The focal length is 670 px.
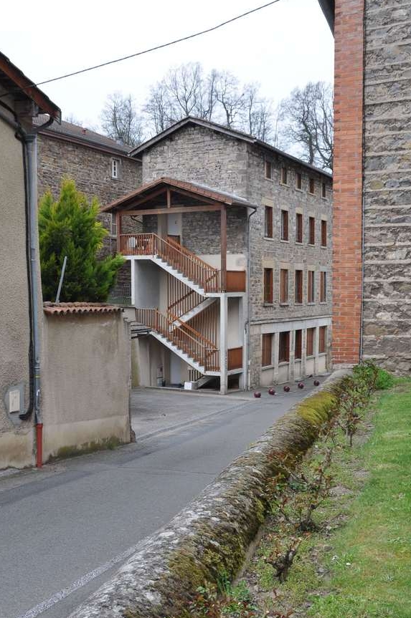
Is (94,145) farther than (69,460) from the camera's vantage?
Yes

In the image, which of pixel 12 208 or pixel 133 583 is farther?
pixel 12 208

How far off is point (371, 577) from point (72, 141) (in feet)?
83.1

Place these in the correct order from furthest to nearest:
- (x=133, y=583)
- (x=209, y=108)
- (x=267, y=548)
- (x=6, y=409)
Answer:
(x=209, y=108)
(x=6, y=409)
(x=267, y=548)
(x=133, y=583)

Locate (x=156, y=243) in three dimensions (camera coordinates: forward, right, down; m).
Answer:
(26.56, -1.94, -2.62)

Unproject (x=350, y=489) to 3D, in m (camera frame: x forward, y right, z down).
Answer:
(5.29, 1.15, 1.44)

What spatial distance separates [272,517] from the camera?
449cm

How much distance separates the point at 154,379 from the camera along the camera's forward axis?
1091 inches

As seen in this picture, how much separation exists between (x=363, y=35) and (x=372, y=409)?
20.9ft

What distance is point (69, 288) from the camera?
64.7 feet

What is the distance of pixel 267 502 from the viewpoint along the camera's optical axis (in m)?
4.44

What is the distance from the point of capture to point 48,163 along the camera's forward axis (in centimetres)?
2566

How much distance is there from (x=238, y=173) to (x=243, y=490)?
24.1 meters

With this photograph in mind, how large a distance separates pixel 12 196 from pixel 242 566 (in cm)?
768

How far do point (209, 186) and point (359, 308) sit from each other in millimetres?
17714

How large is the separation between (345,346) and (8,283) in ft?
18.5

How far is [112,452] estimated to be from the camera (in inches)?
492

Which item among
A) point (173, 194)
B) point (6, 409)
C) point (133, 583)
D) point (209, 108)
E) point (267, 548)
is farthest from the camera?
point (209, 108)

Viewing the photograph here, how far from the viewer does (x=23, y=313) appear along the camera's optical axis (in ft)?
33.3

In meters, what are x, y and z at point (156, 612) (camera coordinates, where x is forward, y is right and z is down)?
(2.73, -0.20, 1.26)

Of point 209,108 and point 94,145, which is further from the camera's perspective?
point 209,108

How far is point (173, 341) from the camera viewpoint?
26.4 metres

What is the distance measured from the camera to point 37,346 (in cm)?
1035
